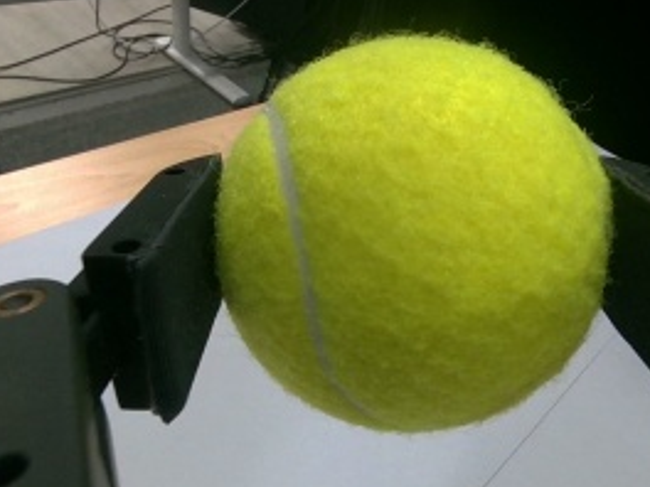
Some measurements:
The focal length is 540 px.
How far into the scene is the spot at pixel column 294, row 480, counting from the camera?

263 mm

Could you check which is nearer to the camera, the spot at pixel column 18, row 104 or the spot at pixel column 343, row 461?

The spot at pixel column 343, row 461

what depth is the spot at pixel column 565, row 276 at

65 mm

Depth of the spot at pixel column 382, row 338 from the viewer?

64 mm

What depth does the camera see the spot at pixel column 311, row 202 at?

64 mm

please estimate depth for the spot at pixel column 363, row 247

62 mm

Distance from the spot at pixel column 382, row 338 to the spot at pixel column 343, row 461?

231 mm

